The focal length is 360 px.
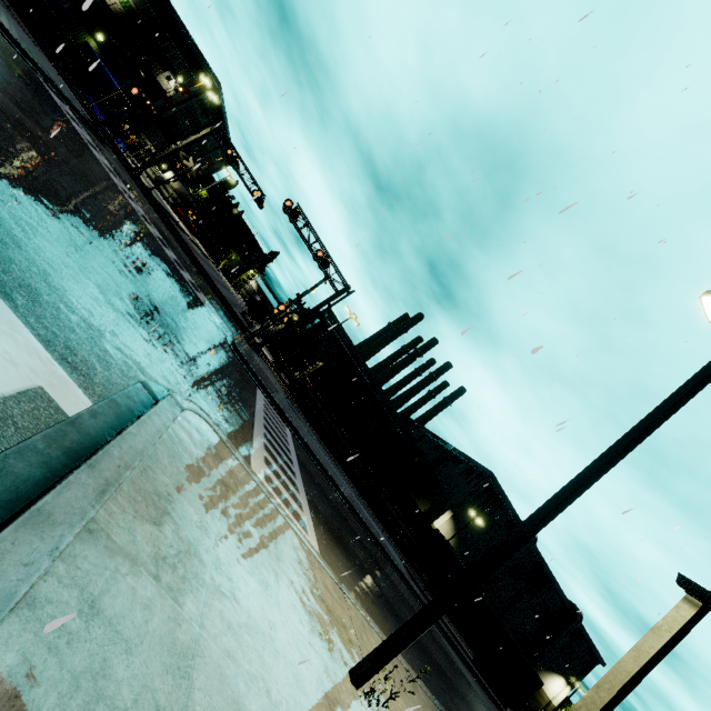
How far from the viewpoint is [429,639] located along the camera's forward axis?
1655 cm

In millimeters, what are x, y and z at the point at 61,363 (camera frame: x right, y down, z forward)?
(-3274, 93, 3961)

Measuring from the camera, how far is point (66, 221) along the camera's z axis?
7.12 m

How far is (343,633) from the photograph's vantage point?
586cm

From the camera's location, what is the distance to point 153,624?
8.21 feet

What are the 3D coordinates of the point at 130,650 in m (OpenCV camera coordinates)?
(-1.40, 1.84, 2.22)

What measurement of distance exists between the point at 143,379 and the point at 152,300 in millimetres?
4629

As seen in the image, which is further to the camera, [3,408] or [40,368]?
[40,368]

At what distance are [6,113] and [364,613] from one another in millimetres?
13724

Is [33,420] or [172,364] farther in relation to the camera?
[172,364]

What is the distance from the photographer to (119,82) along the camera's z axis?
3788 centimetres

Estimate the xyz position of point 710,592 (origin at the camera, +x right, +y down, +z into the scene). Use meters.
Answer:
(6.10, 4.07, 6.11)

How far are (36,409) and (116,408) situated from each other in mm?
1091

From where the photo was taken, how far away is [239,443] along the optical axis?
837 cm

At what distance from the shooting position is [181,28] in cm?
4447

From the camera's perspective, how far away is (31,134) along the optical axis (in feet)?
29.1

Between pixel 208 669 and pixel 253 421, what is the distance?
906cm

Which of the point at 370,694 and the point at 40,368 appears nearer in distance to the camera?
the point at 40,368

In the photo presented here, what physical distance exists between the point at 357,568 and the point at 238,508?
27.2 ft

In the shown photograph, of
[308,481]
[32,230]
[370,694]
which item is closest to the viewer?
[370,694]

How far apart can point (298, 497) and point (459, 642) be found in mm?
28536

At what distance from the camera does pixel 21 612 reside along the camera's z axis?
181cm

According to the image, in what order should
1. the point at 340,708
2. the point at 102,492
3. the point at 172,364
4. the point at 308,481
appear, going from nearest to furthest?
the point at 102,492 < the point at 340,708 < the point at 172,364 < the point at 308,481
